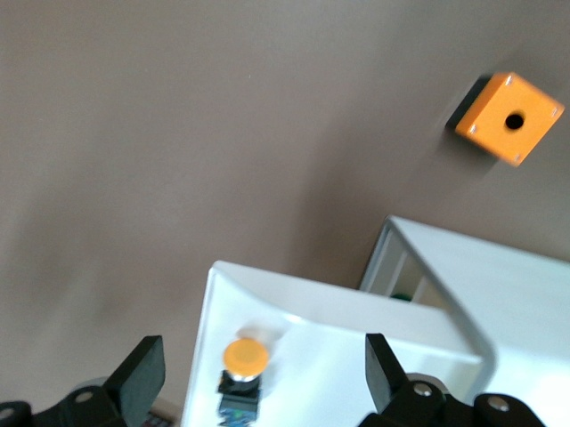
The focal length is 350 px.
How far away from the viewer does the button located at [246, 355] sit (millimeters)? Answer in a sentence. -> The estimated depth of the button located at [246, 355] from the camera is 278 millimetres.
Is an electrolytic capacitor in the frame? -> nope
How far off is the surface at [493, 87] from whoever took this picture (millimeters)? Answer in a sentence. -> The range from the camera to the surface at [493, 87] is 380 millimetres.
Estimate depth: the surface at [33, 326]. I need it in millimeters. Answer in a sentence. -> The estimated depth of the surface at [33, 326] from the camera is 589 millimetres.
